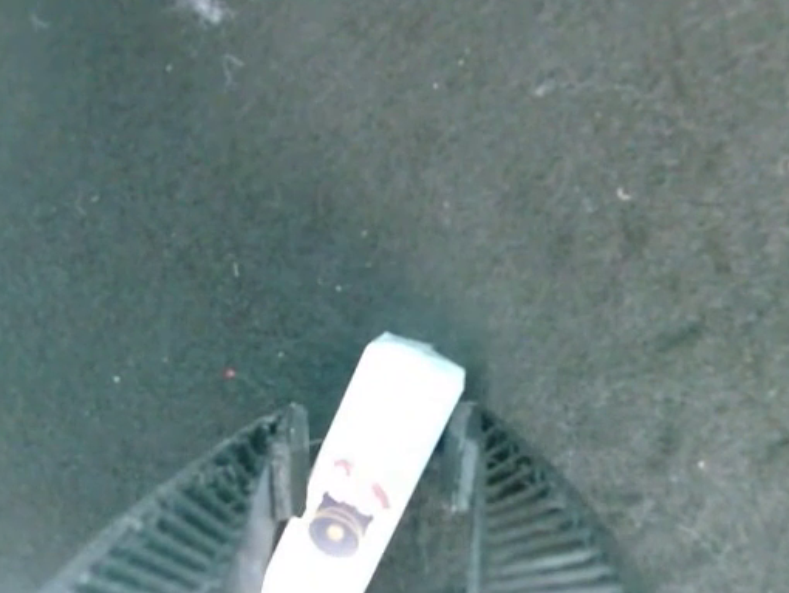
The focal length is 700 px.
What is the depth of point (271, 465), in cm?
11.6
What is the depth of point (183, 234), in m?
0.135
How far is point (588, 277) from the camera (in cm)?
12.2
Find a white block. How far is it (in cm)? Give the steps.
Position in the image: (373, 486)
Endpoints: (307, 486), (394, 529)
Span in the image = √((394 − 307)² + (529 − 486)²) = 97 px
Real span ≈ 1.7 cm
Distance from the camera = focal length × real span / span in the image = 700 × 1.7 / 97 = 12.3 cm
